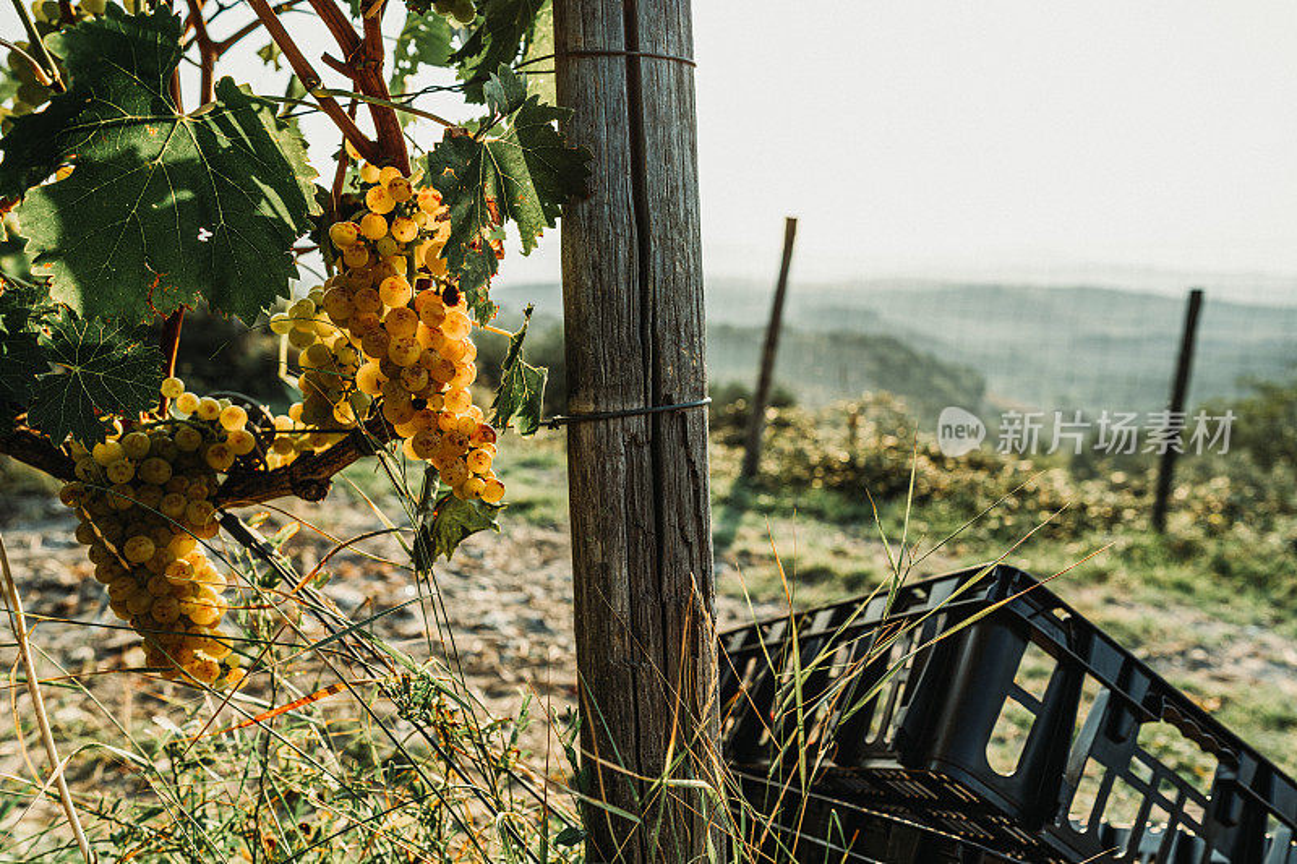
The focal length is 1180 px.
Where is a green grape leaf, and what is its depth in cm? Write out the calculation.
Position in the image: (505, 179)
Edge pixels: (459, 286), (539, 101)
Size in the image = sqrt((539 - 459)^2 + (286 - 101)^2) = 202 px
True size: about 12.5 cm
Distance from the camera = focal length * true size / size in the image = 1180 * 12.5 / 202 = 73.0 cm
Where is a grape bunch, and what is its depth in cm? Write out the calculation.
Position in the image: (394, 339)
Edge pixels: (362, 164), (456, 495)
Size in the image = sqrt((456 - 362)^2 + (495 - 164)^2) = 344 px
True size: about 21.4 cm
Distance from the camera = focal length * true size / size in the image = 1180 * 21.4 / 344 = 73.4 cm
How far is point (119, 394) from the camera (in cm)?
74.9
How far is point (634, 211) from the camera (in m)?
0.769
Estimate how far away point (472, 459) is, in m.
0.743
